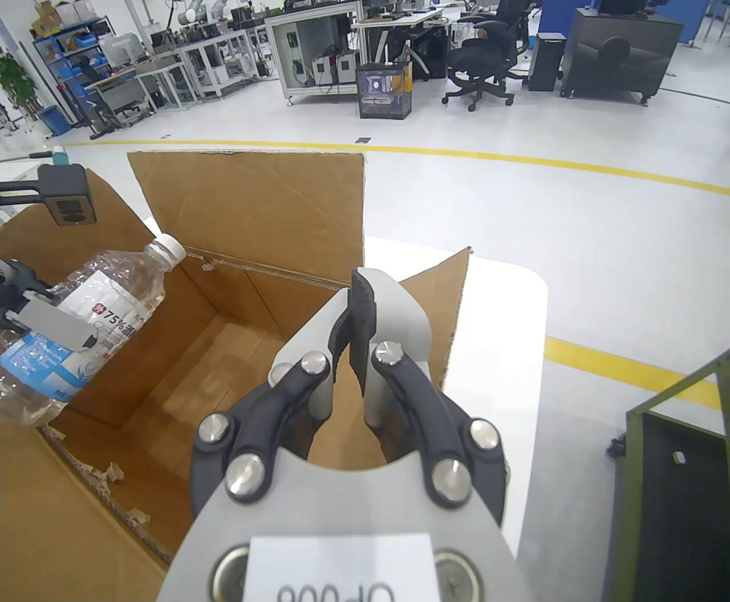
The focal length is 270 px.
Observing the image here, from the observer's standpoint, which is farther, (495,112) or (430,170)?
(495,112)

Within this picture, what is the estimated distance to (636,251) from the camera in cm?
117.3

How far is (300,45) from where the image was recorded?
9.569ft

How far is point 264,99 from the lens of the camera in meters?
3.679

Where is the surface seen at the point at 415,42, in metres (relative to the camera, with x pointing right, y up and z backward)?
(0.681, 2.680, -2.758)

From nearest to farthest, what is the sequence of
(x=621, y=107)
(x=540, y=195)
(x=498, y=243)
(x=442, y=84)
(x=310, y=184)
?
1. (x=310, y=184)
2. (x=498, y=243)
3. (x=540, y=195)
4. (x=621, y=107)
5. (x=442, y=84)

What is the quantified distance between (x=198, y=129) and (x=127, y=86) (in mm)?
1927

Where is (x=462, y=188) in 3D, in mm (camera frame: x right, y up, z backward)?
(684, 646, -1669)

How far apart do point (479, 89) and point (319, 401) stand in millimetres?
3224

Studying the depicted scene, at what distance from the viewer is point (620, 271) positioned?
1121mm

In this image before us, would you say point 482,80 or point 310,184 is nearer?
point 310,184

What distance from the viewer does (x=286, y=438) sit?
0.070 meters

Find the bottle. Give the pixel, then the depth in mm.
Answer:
(114, 299), 212 mm

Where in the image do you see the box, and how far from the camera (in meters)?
(239,353), 0.429 meters

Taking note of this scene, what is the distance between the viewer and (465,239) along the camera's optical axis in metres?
1.388

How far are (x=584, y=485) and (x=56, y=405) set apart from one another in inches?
43.33

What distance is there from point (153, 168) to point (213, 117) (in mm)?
4156

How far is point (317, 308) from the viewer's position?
31.8 cm

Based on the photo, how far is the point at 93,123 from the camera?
3799 millimetres
